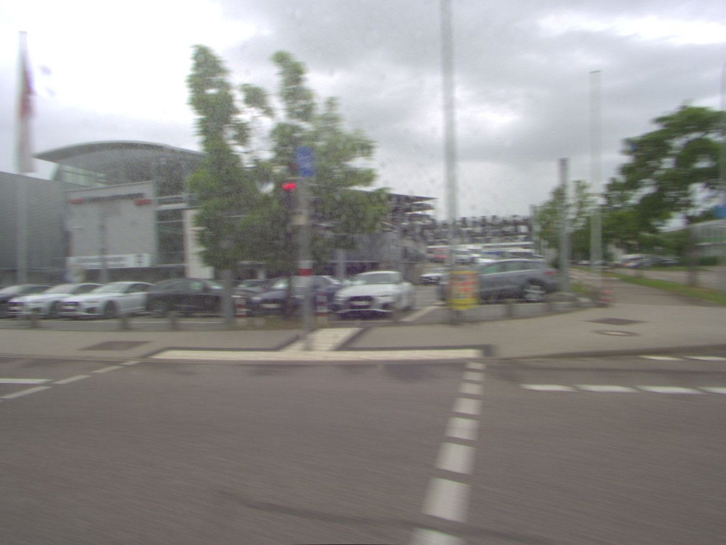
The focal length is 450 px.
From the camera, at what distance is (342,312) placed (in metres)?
13.0

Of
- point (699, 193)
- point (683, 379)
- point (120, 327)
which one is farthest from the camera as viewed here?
point (699, 193)

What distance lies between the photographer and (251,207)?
39.4 feet

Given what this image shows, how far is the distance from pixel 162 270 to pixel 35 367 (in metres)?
28.5

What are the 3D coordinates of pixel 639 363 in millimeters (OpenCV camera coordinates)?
(4290, 1366, 7120)

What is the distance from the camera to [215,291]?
52.0 feet

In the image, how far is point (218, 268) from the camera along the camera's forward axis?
11.4 m

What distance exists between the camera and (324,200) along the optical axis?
10478 millimetres

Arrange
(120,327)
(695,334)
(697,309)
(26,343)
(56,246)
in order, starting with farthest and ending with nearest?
(56,246) > (697,309) > (120,327) > (26,343) > (695,334)

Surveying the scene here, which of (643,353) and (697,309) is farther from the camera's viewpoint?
(697,309)

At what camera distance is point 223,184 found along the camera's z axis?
1015 centimetres

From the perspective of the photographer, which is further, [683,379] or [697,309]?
[697,309]

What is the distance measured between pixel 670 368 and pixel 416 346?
12.9ft

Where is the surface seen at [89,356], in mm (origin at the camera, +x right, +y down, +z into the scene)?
(-5446, 1610, 8603)

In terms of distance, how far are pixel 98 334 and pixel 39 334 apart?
165 cm

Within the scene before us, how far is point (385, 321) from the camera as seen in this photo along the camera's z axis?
39.6 feet

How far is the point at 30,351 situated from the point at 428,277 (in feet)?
123

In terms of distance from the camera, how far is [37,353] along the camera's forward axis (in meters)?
9.05

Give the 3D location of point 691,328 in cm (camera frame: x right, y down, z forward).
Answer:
(742, 121, 1039)

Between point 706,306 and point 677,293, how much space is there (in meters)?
5.76

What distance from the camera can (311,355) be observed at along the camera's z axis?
7.97m

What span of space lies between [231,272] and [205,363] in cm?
612

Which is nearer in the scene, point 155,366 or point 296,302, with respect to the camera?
point 155,366
